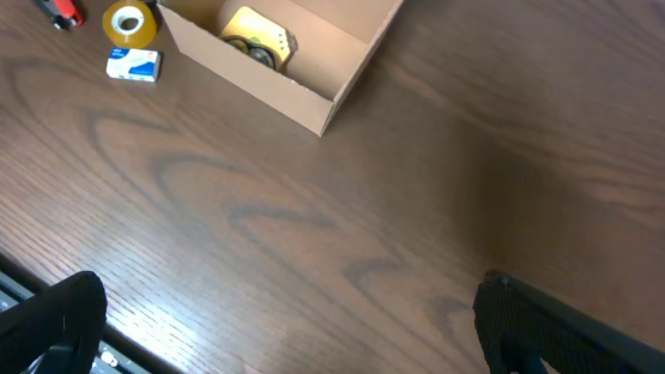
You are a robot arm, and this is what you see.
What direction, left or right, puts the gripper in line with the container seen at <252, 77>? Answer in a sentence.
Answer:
Relative to my fingers, the container seen at <252, 77> is on my left.
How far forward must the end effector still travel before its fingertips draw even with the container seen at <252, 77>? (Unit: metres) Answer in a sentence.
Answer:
The approach-axis offset between the TCP and the container seen at <252, 77> is 0.315 metres.
